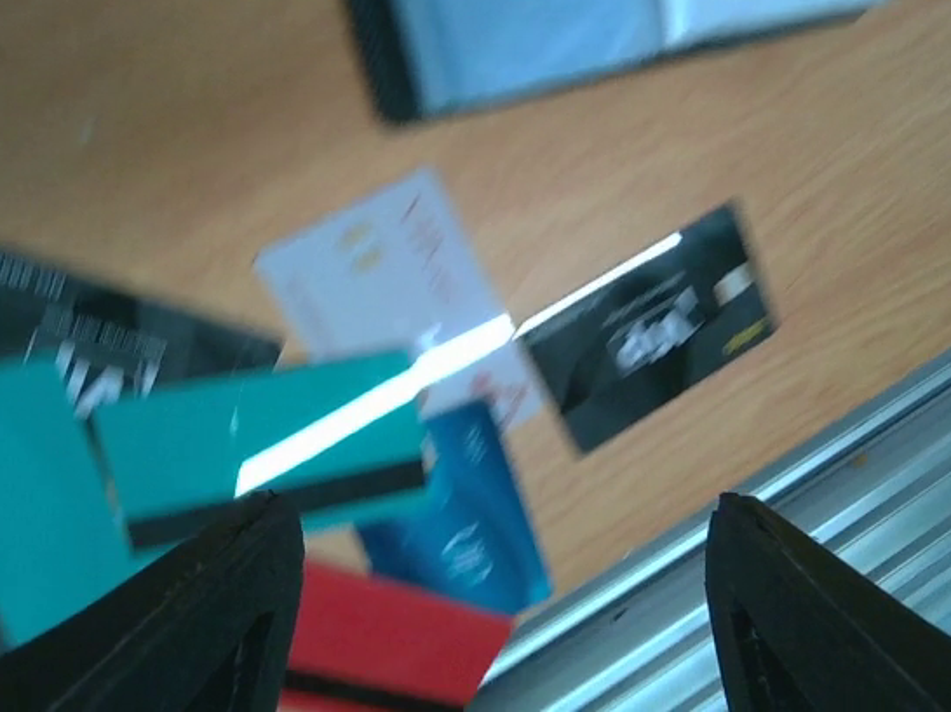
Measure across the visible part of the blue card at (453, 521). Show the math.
Actual size ~ 5.2 cm
Edge pixels: (367, 551), (521, 498)
Size in the image = sqrt((521 - 367)**2 + (551 - 498)**2) = 163 px
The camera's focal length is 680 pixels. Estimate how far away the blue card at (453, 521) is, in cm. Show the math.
Depth = focal length * actual size / size in the image = 680 * 5.2 / 163 = 21.7 cm
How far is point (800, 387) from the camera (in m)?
0.252
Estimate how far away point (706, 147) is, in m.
0.214
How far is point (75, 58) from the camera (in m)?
0.157
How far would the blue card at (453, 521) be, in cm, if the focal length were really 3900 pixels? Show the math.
Depth = focal length * actual size / size in the image = 3900 * 5.2 / 163 = 124.4 cm
